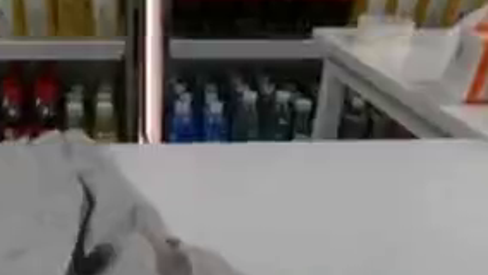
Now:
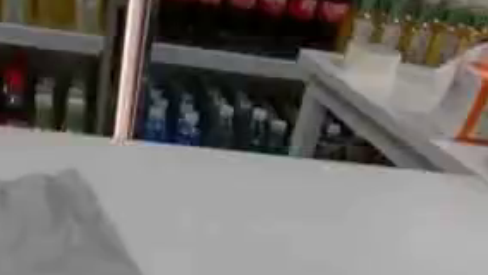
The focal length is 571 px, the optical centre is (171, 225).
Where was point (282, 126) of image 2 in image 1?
[307, 104]
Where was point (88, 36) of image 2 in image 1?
[109, 42]
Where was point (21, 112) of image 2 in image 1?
[55, 122]
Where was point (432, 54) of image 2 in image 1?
[450, 14]
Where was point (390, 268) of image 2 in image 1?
[386, 237]
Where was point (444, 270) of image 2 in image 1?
[438, 233]
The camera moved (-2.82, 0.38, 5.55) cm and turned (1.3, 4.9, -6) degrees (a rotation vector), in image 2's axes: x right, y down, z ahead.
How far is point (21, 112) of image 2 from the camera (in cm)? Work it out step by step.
Same point in image 1: (55, 122)
Lens distortion: small
Corrected for the turn = (55, 122) rotated by (-1.3, -4.9, 6) degrees = (15, 119)
Shift in y = 119 - 112 = 7 px, too small to triangulate
Depth: about 123.2 cm
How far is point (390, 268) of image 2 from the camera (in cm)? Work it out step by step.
Same point in image 1: (386, 237)
Lens distortion: small
Corrected for the turn = (386, 237) rotated by (-1.3, -4.9, 6) degrees = (329, 269)
Shift in x = 329 - 390 = -61 px
Pixels from centre = 329 - 171 = 158 px
Depth = (focal length * move right - pixels from centre * move ahead) / shift = (571 * (-2.82) - 158 * 5.55) / (-61) = (-1610.22 - 876.9) / (-61) = -2487.12 / (-61) = 40.8 cm
